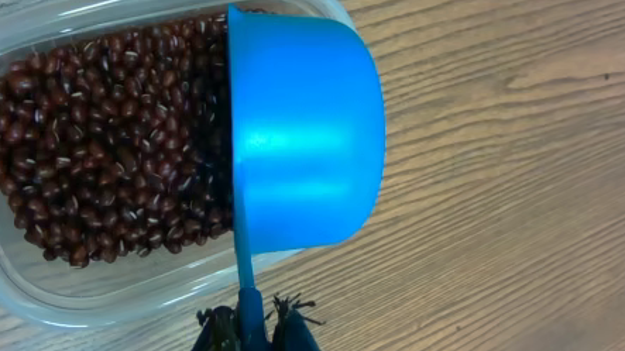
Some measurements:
Input: Could you estimate how far the point at [390, 340] is from the camera? Use a full sentence.
Output: The point at [390, 340] lies at roughly 35.2 centimetres from the camera.
Input: Camera-to-point at [511, 298] range? Use a full sentence.
Output: The point at [511, 298] sits 41.1 centimetres from the camera.
Input: please estimate depth for the point at [105, 175]
Use a full sentence.
Output: The point at [105, 175] has a depth from the camera of 17.6 centimetres.
Input: i need the depth for the point at [380, 222]
Use a full sentence.
Output: The camera depth at the point at [380, 222] is 31.7 centimetres.
